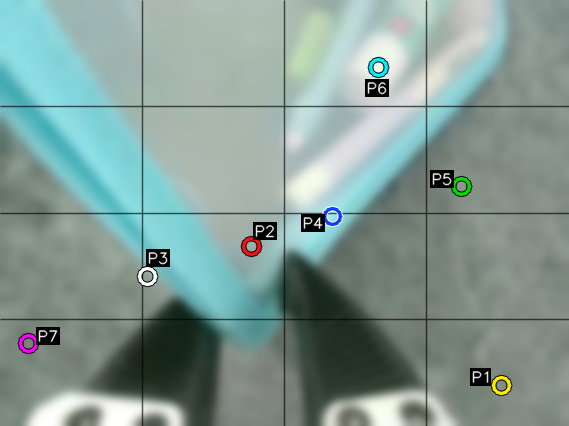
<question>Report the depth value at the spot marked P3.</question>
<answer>16.8 cm</answer>
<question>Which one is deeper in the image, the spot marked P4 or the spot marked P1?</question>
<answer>The spot marked P1</answer>
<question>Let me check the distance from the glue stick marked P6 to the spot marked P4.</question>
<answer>6.9 cm</answer>
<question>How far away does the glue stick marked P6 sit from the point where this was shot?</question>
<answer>17.5 cm</answer>
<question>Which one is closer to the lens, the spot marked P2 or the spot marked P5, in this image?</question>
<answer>The spot marked P2</answer>
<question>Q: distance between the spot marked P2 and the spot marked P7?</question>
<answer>9.4 cm</answer>
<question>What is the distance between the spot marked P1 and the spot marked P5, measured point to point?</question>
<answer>10.9 cm</answer>
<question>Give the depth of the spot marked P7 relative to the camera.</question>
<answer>15.8 cm</answer>
